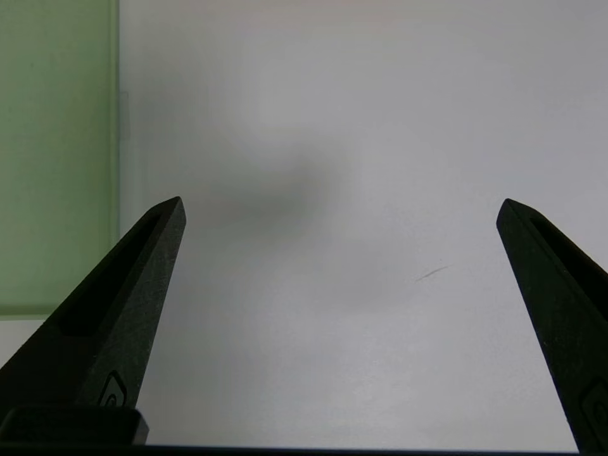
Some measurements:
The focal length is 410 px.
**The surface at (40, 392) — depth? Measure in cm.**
6.1 centimetres

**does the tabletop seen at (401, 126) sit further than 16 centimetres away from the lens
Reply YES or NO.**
YES

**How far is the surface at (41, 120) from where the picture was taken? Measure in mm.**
255 millimetres

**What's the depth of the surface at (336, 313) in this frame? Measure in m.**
0.265 metres

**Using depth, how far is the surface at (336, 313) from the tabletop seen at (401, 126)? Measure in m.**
0.131 metres

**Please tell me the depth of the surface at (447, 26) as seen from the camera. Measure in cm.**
28.1 centimetres

